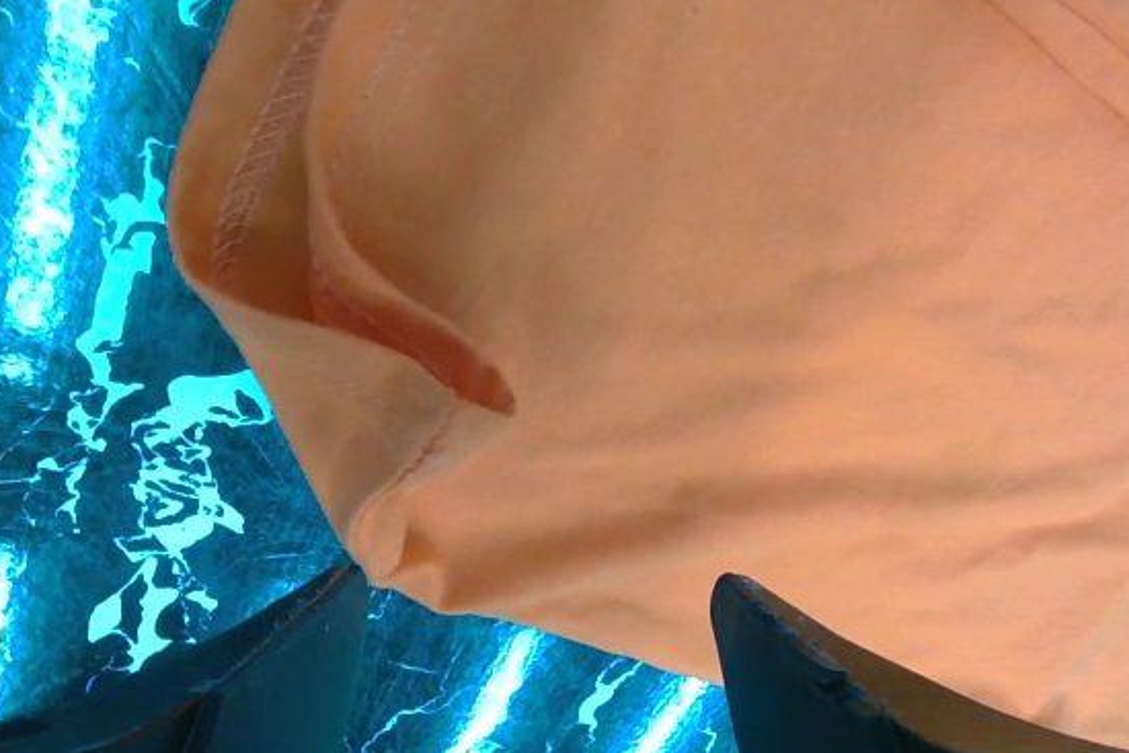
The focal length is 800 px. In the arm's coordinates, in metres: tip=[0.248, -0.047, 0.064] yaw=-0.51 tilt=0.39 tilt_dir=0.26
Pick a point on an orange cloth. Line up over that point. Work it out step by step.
Orange cloth: pixel (625, 292)
Going straight down, the gripper lands at: (481, 448)
Offset right in the image ≈ 0.035 m
Offset up in the image ≈ 0.034 m
Image right, in the arm's axes = (cos(yaw), sin(yaw)) = (cos(-0.51), sin(-0.51)) = (0.873, -0.488)
Image up, in the arm's axes = (-sin(yaw), cos(yaw)) = (0.488, 0.873)
Move = offset right × image right + offset up × image up = 0.035 × (0.873, -0.488) + 0.034 × (0.488, 0.873) = (0.047, 0.013) m
Goal = tip + move = (0.248, -0.047) + (0.047, 0.013) = (0.295, -0.034) m
Length of the move = √(0.047² + 0.013²) = 0.049 m
Lined up before moving (within 0.02 m)? 0.049 ≥ 0.02, so no
